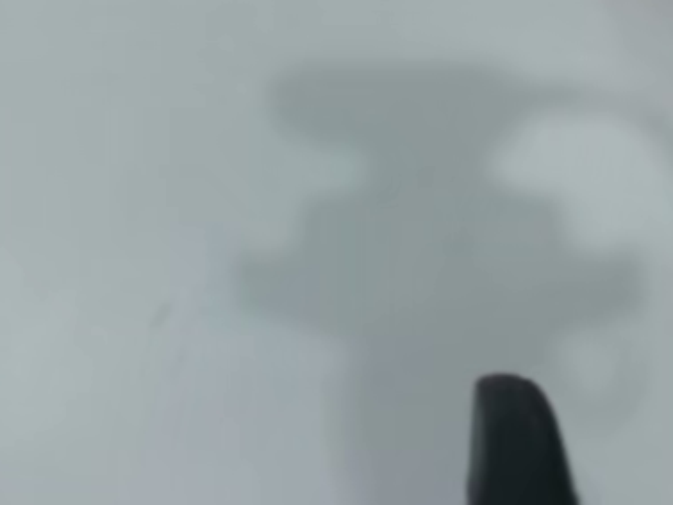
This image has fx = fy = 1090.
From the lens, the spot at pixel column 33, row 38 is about 45.6 cm away.
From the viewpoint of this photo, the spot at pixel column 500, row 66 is 44.1 cm away.
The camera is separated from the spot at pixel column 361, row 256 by 45.7 cm.
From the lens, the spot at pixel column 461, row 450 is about 46.4 cm away.
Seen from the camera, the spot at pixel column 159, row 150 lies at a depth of 45.8 cm.
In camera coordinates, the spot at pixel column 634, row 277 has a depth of 44.7 cm.
